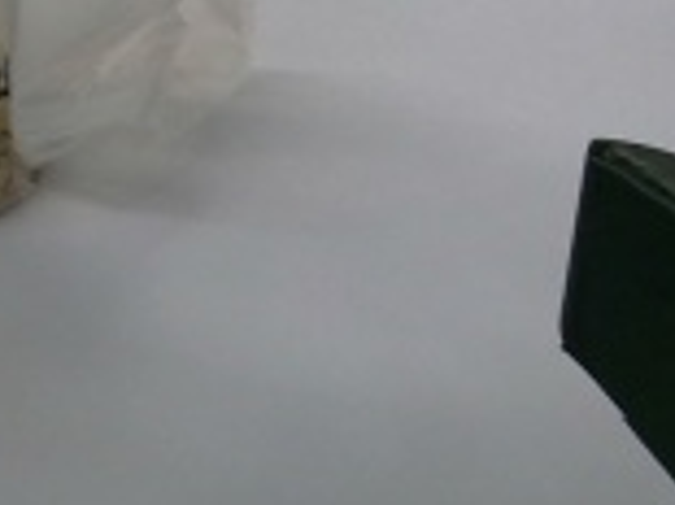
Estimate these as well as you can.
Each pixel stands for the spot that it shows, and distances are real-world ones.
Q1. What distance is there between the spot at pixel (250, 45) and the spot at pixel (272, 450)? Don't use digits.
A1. Seven inches.

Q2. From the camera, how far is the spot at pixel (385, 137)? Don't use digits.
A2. Eleven inches.

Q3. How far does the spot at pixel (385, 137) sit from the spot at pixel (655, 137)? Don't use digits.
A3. Three inches.

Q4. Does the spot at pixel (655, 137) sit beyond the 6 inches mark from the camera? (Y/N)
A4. Y.

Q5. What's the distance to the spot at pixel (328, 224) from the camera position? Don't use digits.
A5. Ten inches.

